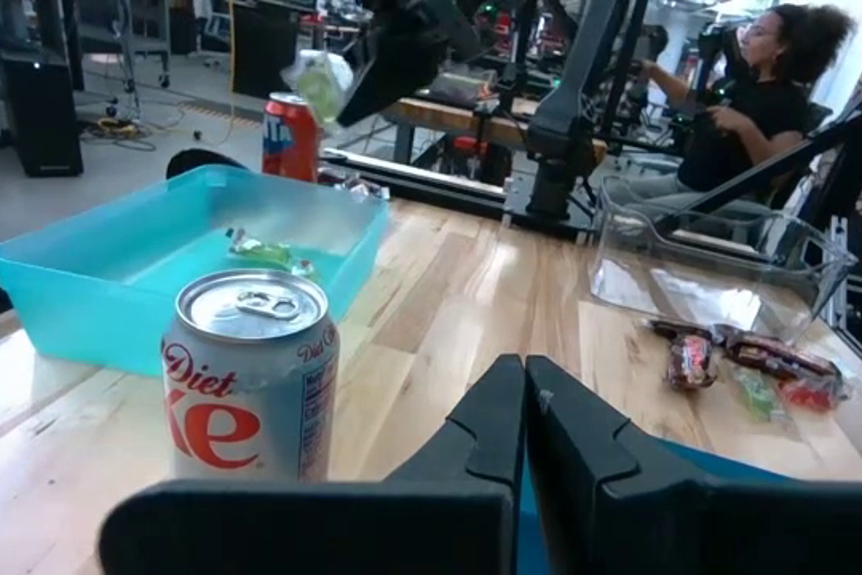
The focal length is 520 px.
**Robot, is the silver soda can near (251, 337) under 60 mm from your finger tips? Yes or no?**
No

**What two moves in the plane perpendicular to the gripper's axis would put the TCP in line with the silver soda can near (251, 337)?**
Left 90 mm, down 21 mm

